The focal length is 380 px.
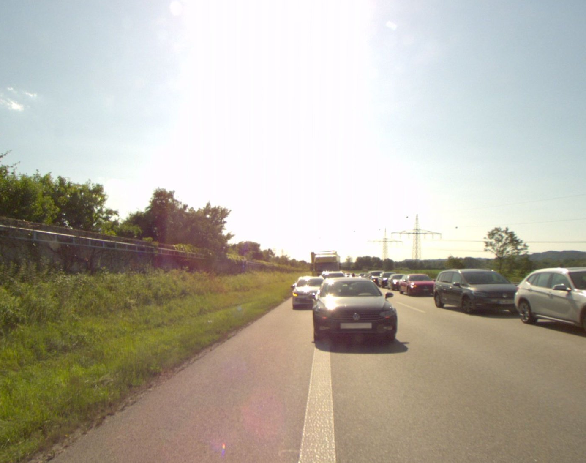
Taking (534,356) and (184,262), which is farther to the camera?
(184,262)

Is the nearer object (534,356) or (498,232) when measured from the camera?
(534,356)

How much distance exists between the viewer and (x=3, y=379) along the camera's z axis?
5397 millimetres

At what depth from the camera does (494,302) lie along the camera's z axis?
13.5 metres

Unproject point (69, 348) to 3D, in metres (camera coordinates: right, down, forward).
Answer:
(-4.78, 2.46, 7.37)

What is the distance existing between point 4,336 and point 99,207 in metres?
9.27

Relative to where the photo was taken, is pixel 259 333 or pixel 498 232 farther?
pixel 498 232

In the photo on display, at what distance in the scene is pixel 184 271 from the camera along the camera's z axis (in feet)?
65.2

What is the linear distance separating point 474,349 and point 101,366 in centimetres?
769

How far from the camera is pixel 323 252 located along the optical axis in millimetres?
41137

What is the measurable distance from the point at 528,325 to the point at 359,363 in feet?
22.2

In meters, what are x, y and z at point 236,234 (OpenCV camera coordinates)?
(-4.84, 0.32, 31.09)

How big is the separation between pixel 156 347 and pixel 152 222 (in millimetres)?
18416

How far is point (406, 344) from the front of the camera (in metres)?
8.91

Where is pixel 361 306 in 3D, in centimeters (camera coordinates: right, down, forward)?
(145, 168, 869)

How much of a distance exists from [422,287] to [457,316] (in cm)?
1130

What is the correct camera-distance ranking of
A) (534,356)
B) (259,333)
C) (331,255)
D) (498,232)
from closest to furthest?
(534,356), (259,333), (331,255), (498,232)

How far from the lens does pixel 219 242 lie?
96.2 feet

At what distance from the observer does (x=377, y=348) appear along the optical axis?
8433 mm

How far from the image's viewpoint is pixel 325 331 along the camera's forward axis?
8.10 meters

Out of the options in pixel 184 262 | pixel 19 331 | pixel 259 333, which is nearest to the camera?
pixel 19 331

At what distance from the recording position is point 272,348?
852 cm

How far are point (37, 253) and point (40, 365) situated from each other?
4614 millimetres
